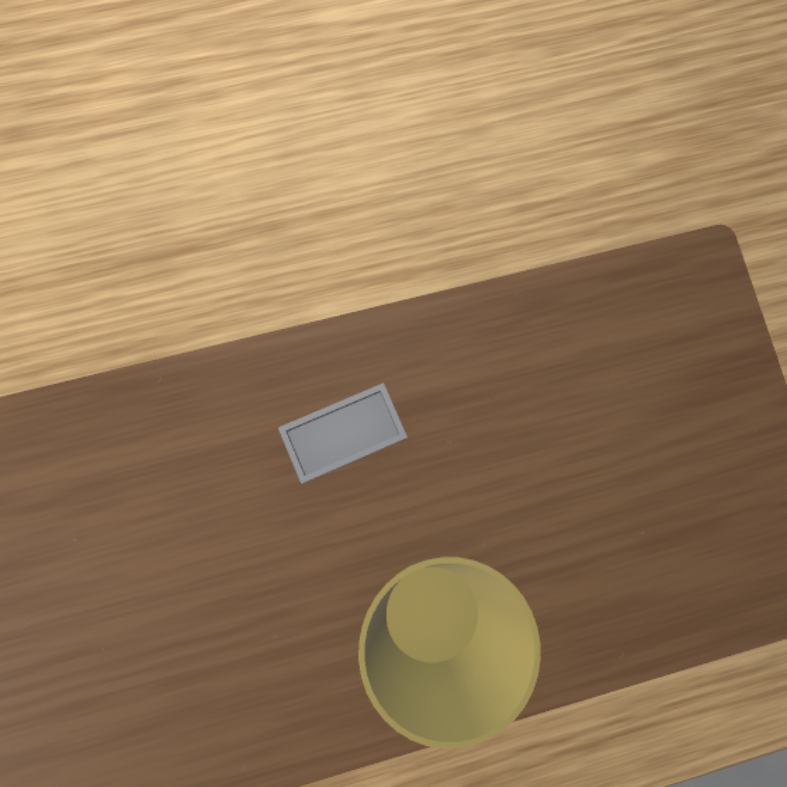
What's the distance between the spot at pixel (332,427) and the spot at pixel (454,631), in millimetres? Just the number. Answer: 150
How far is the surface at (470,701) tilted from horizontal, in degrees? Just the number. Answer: 80
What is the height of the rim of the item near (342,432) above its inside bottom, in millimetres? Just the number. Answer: 10
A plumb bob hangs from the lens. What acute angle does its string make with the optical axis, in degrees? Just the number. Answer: 8
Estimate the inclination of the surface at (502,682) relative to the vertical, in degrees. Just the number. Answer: 10
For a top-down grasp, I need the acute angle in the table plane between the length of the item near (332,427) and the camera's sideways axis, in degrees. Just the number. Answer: 24
